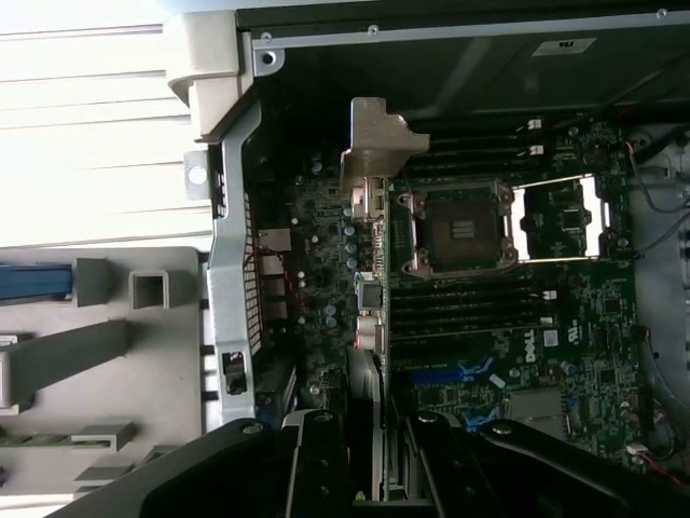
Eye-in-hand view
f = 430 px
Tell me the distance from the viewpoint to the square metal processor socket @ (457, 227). 13.6 inches
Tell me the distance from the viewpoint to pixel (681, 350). 14.4 inches
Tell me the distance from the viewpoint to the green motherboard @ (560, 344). 13.8 inches
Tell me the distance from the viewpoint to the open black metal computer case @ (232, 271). 7.7 inches
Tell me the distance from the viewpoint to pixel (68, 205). 14.2 inches
